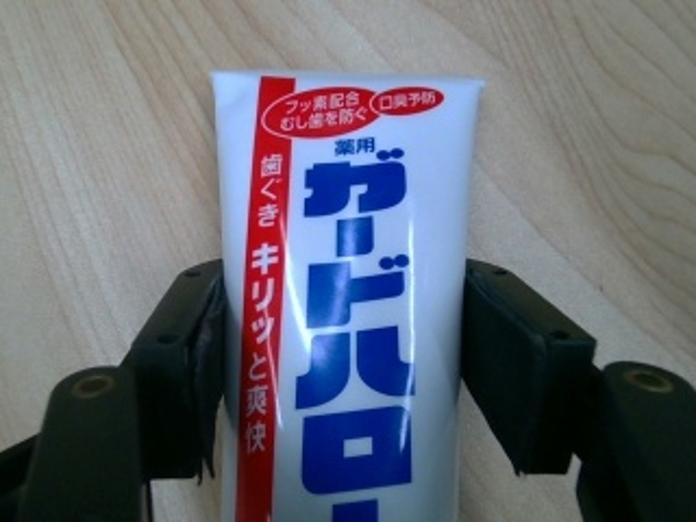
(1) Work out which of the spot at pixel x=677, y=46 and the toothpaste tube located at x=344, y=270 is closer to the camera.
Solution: toothpaste tube located at x=344, y=270
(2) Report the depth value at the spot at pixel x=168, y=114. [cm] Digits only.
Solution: 11.3
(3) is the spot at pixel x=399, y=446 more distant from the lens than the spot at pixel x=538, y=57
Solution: no
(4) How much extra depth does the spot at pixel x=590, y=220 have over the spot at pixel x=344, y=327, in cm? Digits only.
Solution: 4.1
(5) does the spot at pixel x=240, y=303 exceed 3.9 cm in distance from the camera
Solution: yes
